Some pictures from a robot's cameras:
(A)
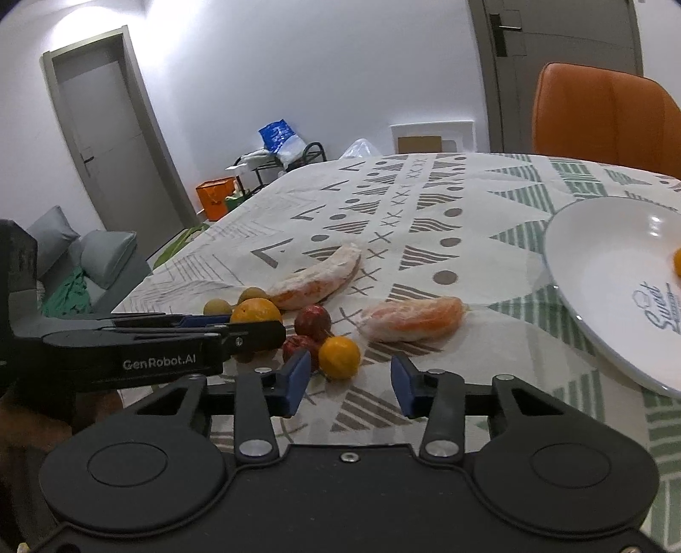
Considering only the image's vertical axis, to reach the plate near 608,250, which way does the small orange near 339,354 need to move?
up
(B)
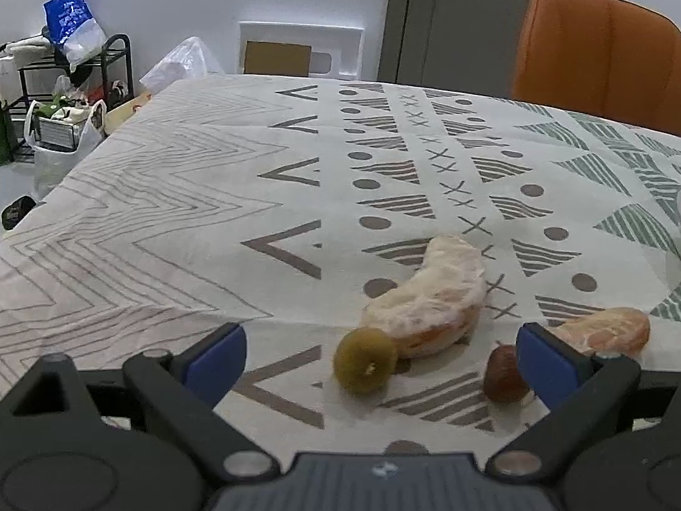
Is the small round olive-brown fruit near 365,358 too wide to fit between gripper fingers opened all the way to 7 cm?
Nope
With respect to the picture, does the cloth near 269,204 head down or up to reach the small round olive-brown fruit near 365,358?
down
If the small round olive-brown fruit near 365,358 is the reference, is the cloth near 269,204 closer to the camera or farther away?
farther
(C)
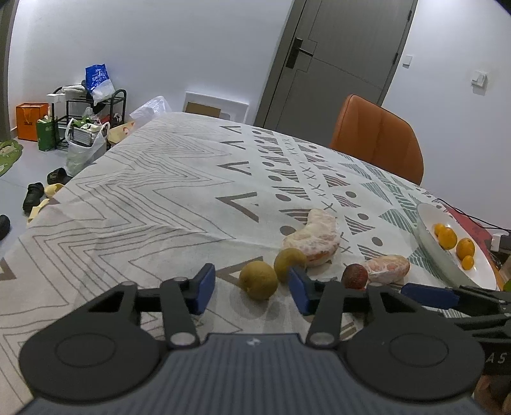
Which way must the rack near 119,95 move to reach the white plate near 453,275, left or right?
right
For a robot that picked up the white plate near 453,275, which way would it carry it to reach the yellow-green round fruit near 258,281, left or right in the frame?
left
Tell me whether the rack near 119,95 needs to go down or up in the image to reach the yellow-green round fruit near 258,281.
down
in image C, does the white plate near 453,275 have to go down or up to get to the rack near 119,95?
up
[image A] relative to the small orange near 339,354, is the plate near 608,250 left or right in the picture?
right
